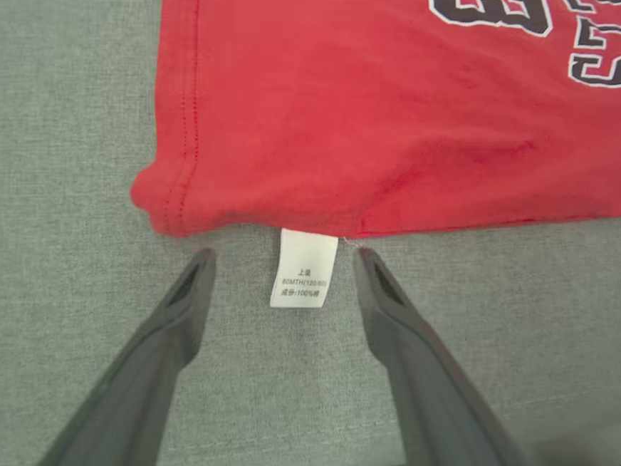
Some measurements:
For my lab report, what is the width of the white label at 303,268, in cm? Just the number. 2.4
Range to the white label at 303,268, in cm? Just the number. 14.9
